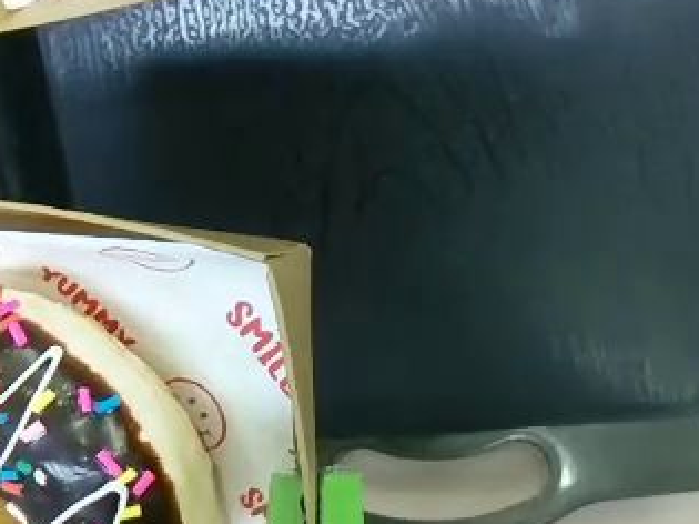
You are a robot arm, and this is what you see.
The depth gap between pixel <220, 254> and the farther pixel <686, 487> is fifteen centimetres.
Of the two, pixel <404, 167> and pixel <242, 460>, the one nearest the camera is pixel <242, 460>.
As the crow flies, pixel <152, 396> to pixel <404, 167> is fifteen centimetres.
The distance from pixel <686, 487> to pixel <67, 340> is twenty-four centimetres.
